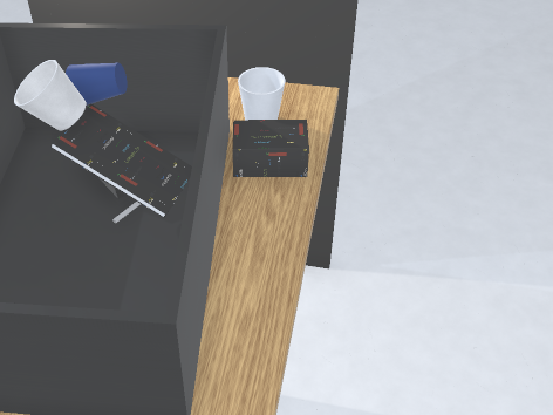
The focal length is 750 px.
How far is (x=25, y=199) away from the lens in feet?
4.035

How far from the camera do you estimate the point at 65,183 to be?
1261mm

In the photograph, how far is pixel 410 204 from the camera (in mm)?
2290

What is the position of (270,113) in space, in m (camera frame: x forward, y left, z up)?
(1.341, 0.012, 0.168)

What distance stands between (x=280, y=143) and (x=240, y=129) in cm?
7.6

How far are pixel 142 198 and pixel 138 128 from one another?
29.6cm

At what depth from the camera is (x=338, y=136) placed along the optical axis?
1.774 m

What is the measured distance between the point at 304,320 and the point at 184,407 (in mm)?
1081

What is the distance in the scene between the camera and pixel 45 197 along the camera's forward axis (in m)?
1.235

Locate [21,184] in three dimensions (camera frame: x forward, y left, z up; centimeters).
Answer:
(125.6, 44.0, 4.0)

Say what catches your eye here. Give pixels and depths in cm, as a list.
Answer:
- box [271, 148]: 124.1 cm
- cup [97, 80]: 114.5 cm

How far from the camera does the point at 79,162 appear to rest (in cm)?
109.1

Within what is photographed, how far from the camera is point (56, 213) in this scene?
1208 mm

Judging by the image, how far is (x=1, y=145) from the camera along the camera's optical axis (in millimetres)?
1255
